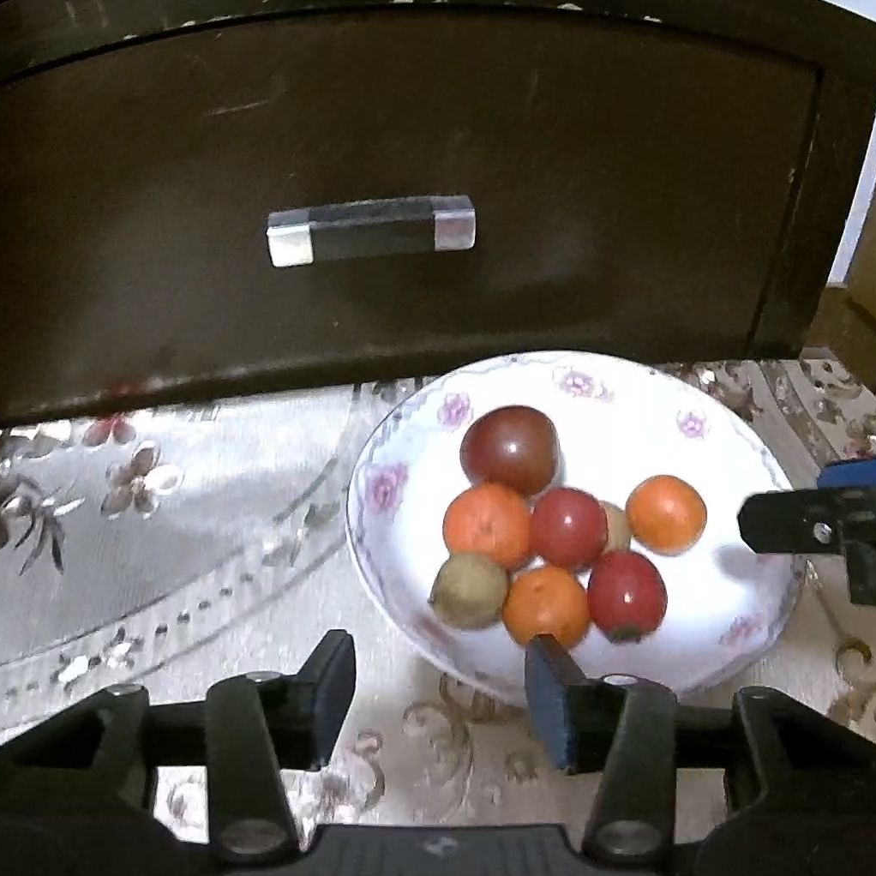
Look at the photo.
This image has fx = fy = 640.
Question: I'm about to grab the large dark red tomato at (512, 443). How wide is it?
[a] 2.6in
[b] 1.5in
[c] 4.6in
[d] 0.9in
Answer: b

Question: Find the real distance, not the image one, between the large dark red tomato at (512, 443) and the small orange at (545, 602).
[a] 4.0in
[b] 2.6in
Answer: b

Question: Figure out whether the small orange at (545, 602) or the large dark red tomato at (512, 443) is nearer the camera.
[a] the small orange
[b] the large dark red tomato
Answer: a

